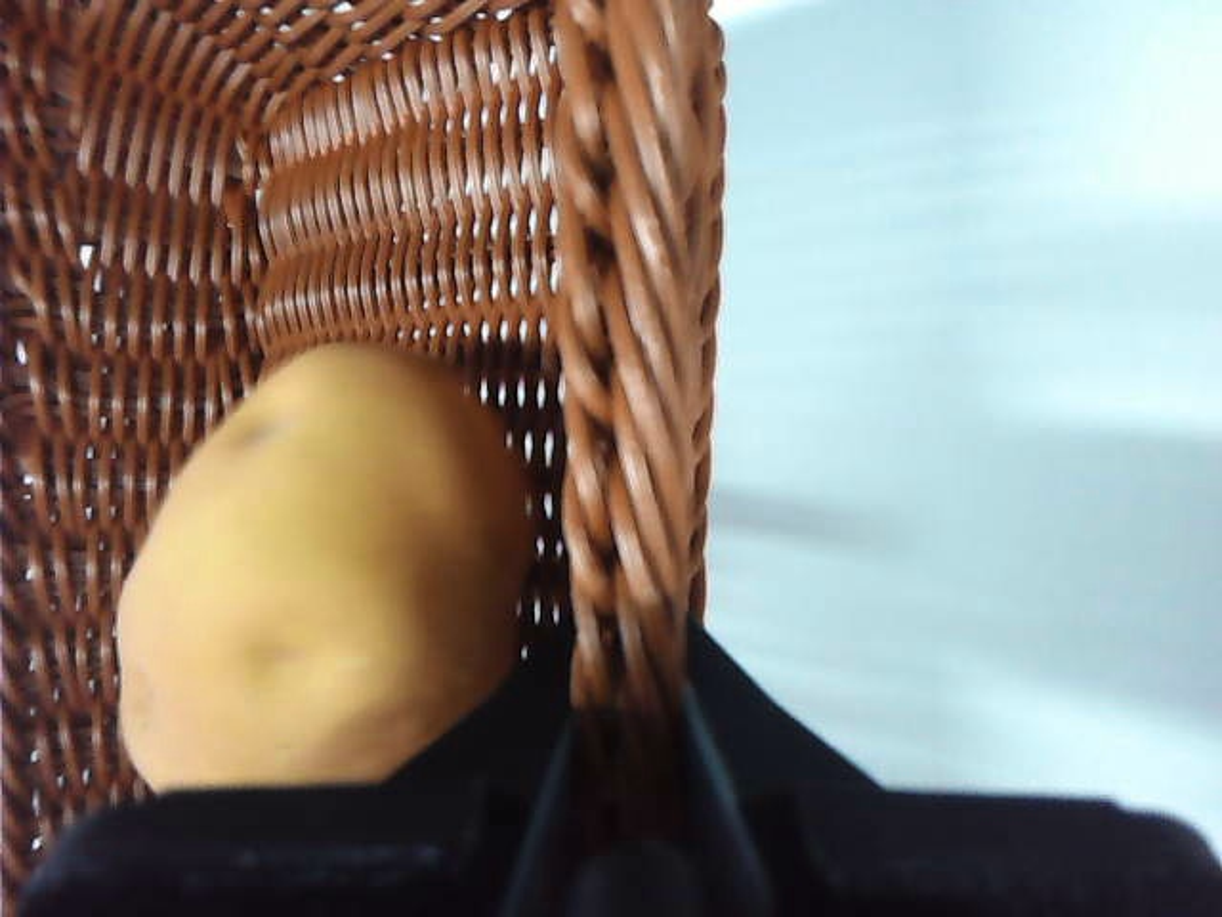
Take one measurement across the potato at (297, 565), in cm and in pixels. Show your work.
Real span ≈ 6.5 cm
Opposite edges: (129, 572), (526, 557)
Span in the image = √((526 − 129)² + (572 − 557)²) = 397 px
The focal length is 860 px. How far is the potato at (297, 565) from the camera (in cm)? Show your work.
Distance from the camera = focal length × real span / span in the image = 860 × 6.5 / 397 = 14.1 cm
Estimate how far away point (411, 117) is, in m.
0.191
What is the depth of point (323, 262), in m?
0.206
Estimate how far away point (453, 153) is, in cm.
18.3
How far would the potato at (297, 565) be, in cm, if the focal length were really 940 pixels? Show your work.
Distance from the camera = focal length × real span / span in the image = 940 × 6.5 / 397 = 15.4 cm
